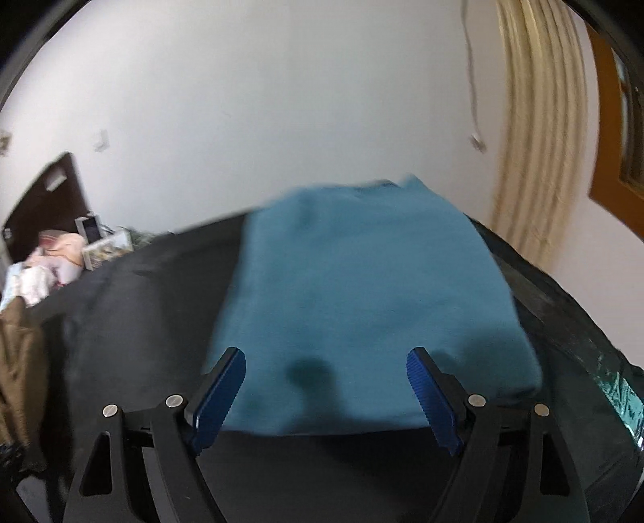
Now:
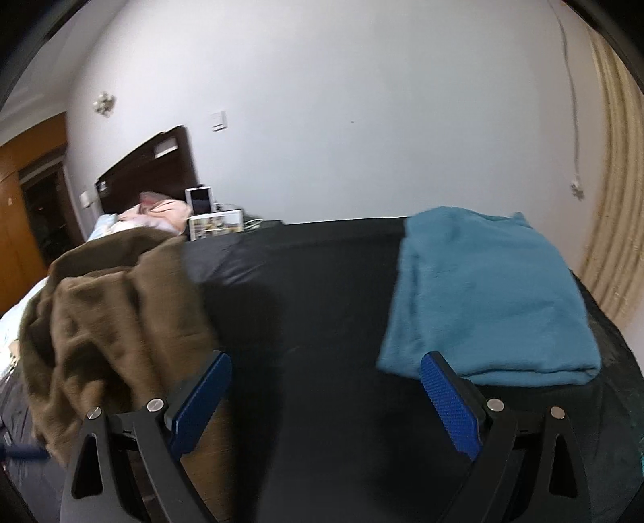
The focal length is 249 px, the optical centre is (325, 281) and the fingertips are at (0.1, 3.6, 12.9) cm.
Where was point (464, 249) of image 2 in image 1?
[321, 241]
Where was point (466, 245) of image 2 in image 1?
[323, 235]
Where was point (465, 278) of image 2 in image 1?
[317, 282]
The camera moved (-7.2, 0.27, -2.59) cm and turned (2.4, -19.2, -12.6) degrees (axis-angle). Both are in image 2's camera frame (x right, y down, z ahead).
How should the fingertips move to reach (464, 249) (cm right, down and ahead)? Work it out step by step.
Match in image 1: (321, 241)
Lens distortion: too large to triangulate
Depth by eye ≈ 27.3 cm
Right of the camera ≈ 17.4 cm
Down from the camera ≈ -4.0 cm
From the fingertips = (right, down, depth) − fingertips = (17.4, -4.0, 27.3) − (0.1, 3.6, 12.9) = (17.3, -7.6, 14.4) cm
Would the fingertips close on that exact spot? no
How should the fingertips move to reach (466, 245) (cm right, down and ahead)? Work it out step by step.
Match in image 1: (323, 235)
Lens distortion: too large to triangulate
Depth by eye ≈ 27.8 cm
Right of the camera ≈ 18.0 cm
Down from the camera ≈ -4.6 cm
From the fingertips = (right, down, depth) − fingertips = (18.0, -4.6, 27.8) − (0.1, 3.6, 12.9) = (17.9, -8.2, 14.9) cm
Would the fingertips close on that exact spot? no
